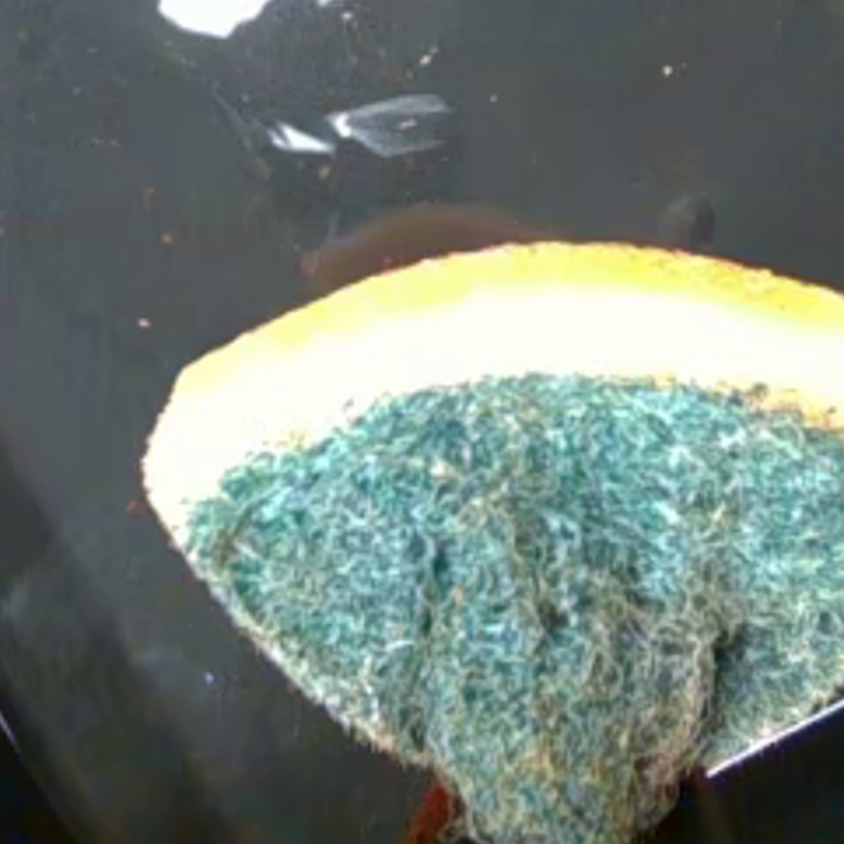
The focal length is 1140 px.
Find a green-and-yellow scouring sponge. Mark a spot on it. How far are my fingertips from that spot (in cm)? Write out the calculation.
Where the fingertips would meet: at (565, 780), depth ≈ 9.5 cm
Green-and-yellow scouring sponge: at (548, 492), depth ≈ 7.4 cm
Ahead = object depth - fingertip depth = 7.4 - 9.5 = -2.1 cm
Right of the fingertips ≈ -0.1 cm
Down from the fingertips ≈ -2.6 cm
Total distance = sqrt(ahead^2 + right^2 + down^2) = sqrt((-2.1)^2 + (-0.1)^2 + (-2.6)^2) = 3.3 cm
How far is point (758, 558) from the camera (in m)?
0.078
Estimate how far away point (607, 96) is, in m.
0.175
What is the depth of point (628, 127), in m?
0.176
